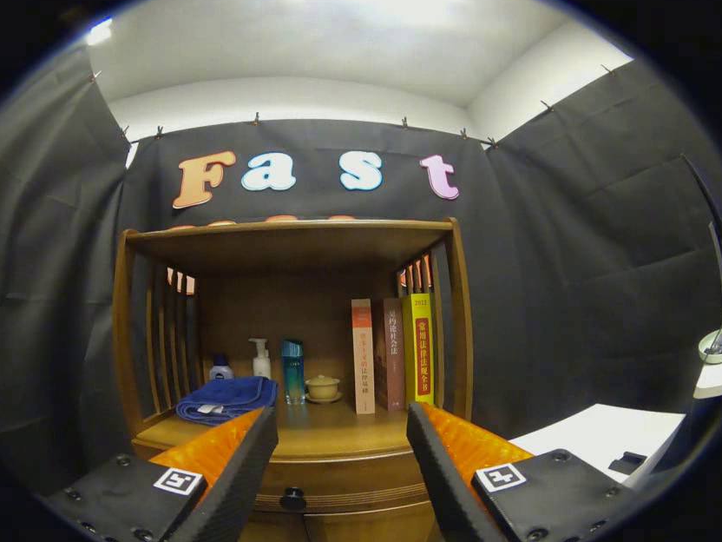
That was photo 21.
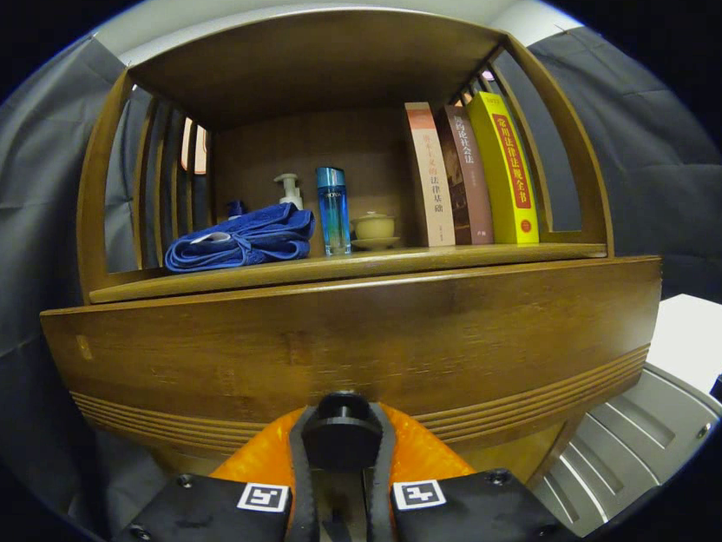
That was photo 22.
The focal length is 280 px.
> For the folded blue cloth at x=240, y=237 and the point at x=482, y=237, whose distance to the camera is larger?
the point at x=482, y=237
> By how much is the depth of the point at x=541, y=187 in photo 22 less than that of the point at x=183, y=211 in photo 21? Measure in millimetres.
789 mm
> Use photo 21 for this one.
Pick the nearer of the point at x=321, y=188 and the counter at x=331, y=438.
the counter at x=331, y=438
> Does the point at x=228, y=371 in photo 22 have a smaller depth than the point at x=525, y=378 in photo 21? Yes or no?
yes
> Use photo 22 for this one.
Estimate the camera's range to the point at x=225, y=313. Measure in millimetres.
153 mm
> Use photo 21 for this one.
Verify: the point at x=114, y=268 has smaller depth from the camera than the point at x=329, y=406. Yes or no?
no
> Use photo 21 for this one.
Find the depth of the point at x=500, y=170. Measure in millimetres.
1607 mm
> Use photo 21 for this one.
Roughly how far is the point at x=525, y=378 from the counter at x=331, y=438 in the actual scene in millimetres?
1202 mm
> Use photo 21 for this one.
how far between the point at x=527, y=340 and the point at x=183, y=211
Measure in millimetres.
1821 mm
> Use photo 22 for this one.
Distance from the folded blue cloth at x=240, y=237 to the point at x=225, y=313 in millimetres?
190 mm
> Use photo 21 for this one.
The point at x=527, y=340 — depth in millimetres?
1234 mm
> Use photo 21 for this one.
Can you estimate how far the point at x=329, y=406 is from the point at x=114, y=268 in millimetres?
1130 mm
